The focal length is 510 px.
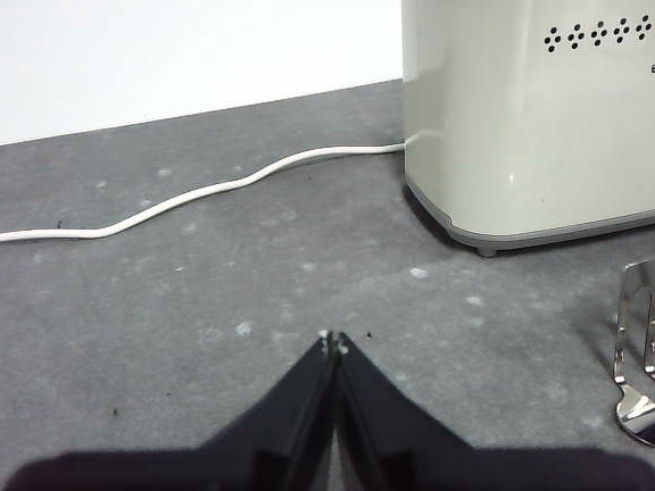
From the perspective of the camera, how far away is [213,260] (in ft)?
1.31

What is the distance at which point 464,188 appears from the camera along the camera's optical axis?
33.6cm

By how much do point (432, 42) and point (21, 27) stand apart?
0.56 m

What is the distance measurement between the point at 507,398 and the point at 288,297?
15.4 centimetres

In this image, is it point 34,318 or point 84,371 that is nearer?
point 84,371

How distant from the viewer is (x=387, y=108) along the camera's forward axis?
0.66m

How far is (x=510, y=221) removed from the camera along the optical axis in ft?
1.11

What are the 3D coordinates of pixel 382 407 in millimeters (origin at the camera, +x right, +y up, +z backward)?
(10, -29, -92)

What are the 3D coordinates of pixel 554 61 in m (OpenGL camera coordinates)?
(0.124, 0.101, -0.283)

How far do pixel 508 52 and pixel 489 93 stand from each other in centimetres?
2.4

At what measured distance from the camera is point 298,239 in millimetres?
414

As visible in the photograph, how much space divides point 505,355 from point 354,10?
0.60 m

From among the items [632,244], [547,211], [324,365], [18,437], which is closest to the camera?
[324,365]

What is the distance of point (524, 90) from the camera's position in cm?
29.1

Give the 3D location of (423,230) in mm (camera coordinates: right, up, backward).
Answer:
(76, 12, -405)

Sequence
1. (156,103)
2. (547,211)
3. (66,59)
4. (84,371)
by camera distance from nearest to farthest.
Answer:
(84,371) → (547,211) → (66,59) → (156,103)

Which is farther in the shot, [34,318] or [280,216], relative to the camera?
[280,216]

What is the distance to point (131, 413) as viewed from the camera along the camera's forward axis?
0.917 ft

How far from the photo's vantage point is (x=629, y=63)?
0.950 feet

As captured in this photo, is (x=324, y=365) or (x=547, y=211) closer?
(x=324, y=365)

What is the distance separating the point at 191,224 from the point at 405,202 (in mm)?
187

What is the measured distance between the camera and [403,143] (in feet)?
1.80

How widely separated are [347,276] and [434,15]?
175 mm
